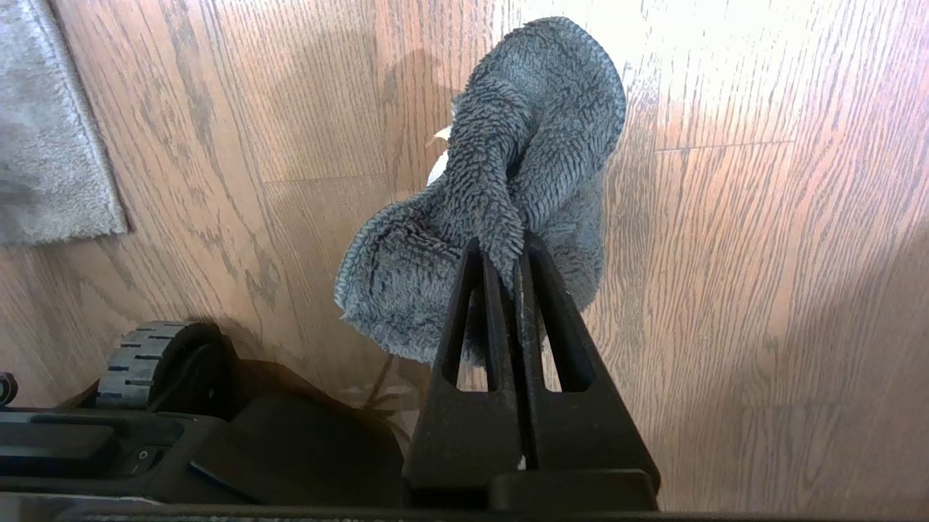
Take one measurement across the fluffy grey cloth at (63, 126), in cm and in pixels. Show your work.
True span ≈ 19.6 cm
Edges: (63, 40), (63, 239)
Apparent span = 239 − 40 = 199 px
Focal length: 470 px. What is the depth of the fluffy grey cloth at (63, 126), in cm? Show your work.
Depth = focal length × true span / apparent span = 470 × 19.6 / 199 = 46.3 cm
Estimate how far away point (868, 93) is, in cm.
39.6
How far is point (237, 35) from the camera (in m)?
0.395
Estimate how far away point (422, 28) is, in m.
0.387
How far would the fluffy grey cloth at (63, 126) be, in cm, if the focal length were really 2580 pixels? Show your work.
Depth = focal length × true span / apparent span = 2580 × 19.6 / 199 = 254.1 cm
